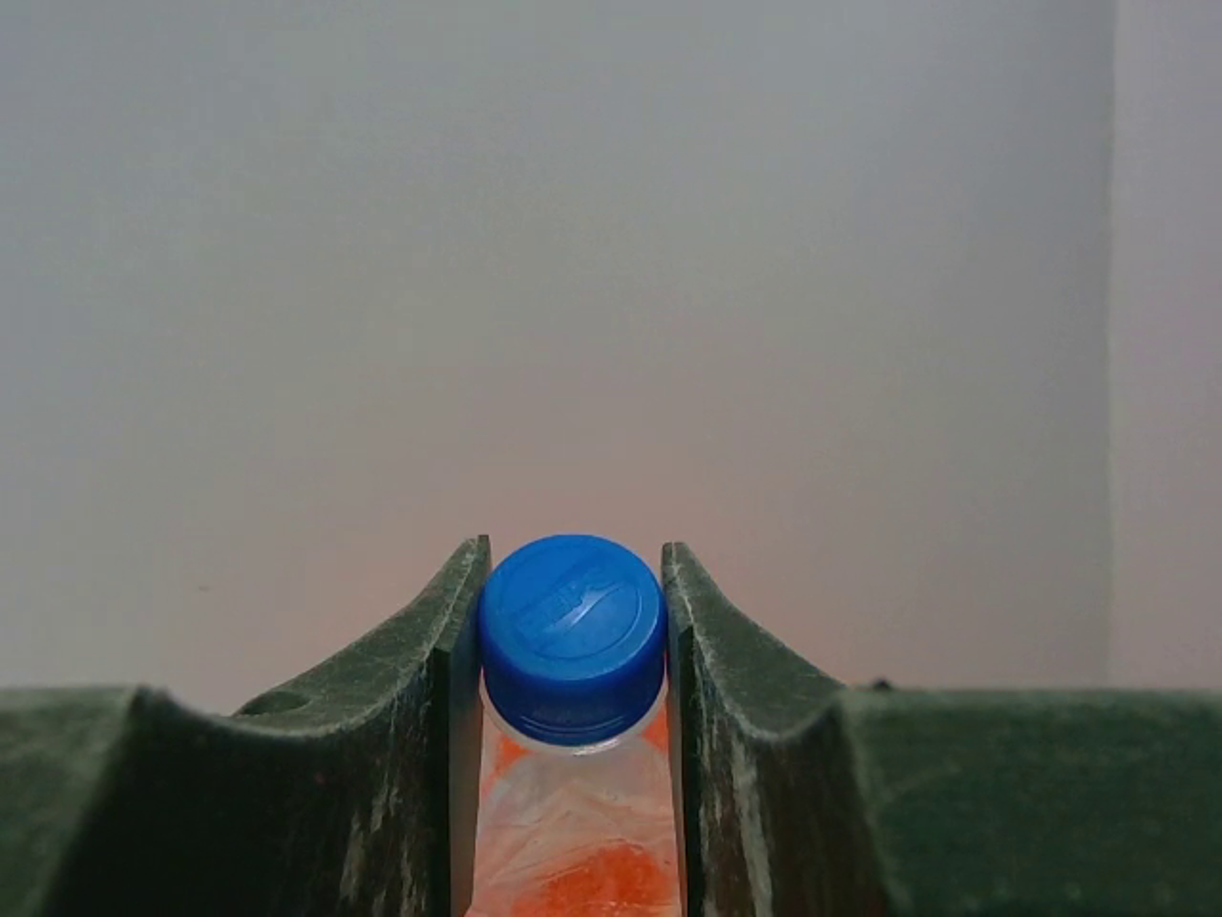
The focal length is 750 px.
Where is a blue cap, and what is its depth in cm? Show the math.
Location: (569, 606)
Opposite edges: (572, 535), (572, 746)
Apparent span = 746 - 535 = 211 px
Physical span: about 3.6 cm
Distance = focal length * physical span / apparent span = 750 * 3.6 / 211 = 12.8 cm
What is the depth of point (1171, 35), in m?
0.427
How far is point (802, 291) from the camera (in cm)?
47.7
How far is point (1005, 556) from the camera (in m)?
0.551
